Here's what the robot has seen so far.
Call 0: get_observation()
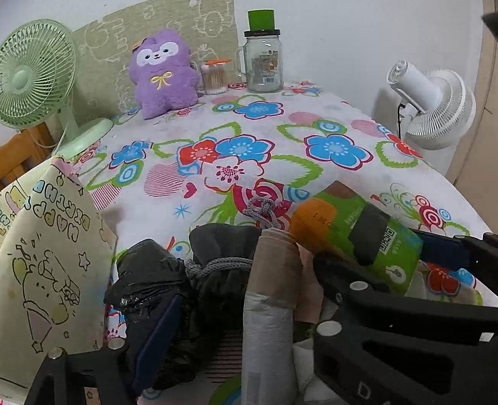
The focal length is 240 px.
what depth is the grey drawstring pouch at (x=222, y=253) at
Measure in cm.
12.8 cm

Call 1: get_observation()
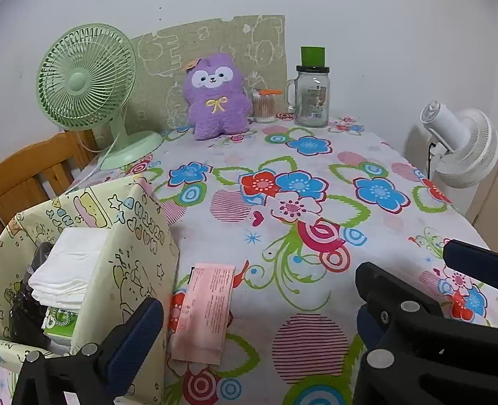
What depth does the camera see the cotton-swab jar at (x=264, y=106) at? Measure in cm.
52.4 cm

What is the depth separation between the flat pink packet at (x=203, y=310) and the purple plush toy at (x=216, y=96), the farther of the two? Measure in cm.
28.5 cm

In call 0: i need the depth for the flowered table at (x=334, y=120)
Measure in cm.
33.4 cm

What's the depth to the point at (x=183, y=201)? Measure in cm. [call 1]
31.3 cm

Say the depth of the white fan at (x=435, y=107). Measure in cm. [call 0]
47.4 cm

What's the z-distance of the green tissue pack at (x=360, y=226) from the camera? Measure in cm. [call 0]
11.3 cm

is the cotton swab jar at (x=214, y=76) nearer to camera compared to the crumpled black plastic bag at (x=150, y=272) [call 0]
no

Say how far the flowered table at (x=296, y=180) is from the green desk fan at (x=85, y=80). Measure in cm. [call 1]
40.4 cm

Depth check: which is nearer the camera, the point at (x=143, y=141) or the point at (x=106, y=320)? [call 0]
the point at (x=106, y=320)

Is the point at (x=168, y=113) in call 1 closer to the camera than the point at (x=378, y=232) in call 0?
no

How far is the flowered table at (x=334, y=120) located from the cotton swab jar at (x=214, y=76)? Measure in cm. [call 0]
29.2 cm

